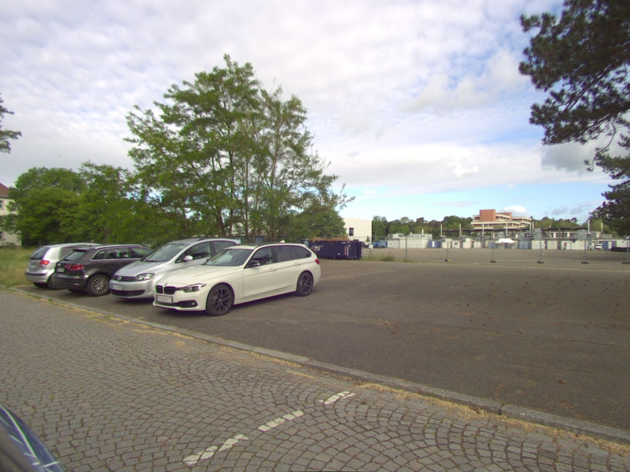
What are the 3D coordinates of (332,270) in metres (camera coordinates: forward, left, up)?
(18.16, -0.80, -1.54)

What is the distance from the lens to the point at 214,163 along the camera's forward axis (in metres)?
20.9

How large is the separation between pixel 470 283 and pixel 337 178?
12.2 meters

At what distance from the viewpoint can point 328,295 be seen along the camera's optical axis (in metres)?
10.6

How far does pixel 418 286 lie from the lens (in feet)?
39.0

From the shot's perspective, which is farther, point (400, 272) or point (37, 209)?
point (37, 209)

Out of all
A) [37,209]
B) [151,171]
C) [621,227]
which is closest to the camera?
[151,171]

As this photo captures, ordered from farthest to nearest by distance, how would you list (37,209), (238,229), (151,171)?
(37,209) > (238,229) > (151,171)

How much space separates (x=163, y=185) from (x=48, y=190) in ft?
233

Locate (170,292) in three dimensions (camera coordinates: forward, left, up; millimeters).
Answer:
(8194, 2955, -1124)

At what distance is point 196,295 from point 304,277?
3.34m

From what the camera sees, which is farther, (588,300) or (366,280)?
(366,280)

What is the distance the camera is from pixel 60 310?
953 cm

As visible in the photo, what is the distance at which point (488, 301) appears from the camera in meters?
9.21

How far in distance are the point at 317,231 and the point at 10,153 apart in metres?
64.3

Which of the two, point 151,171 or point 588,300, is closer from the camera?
point 588,300

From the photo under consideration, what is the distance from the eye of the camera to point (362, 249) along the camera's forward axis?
33.6m

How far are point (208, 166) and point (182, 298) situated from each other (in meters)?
13.2

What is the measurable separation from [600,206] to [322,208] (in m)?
32.8

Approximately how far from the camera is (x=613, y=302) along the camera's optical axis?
8.51m

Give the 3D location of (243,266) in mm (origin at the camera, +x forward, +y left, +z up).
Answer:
(8944, 1607, -668)

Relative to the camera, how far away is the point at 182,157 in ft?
56.6

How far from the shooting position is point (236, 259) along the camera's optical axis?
10605 mm
